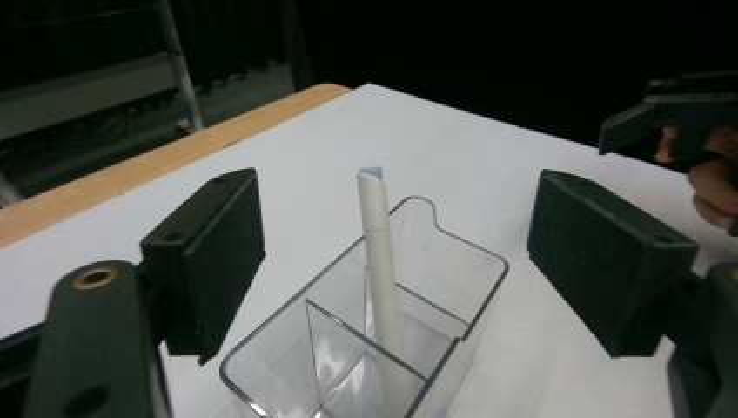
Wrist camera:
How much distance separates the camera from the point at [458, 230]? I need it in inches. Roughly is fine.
13 inches
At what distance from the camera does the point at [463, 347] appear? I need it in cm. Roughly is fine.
16 centimetres
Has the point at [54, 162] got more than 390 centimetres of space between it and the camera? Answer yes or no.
No
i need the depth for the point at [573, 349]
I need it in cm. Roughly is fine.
25 centimetres
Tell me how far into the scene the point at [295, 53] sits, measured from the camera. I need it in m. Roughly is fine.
1.47 metres
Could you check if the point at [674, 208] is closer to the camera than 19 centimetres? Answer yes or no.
No
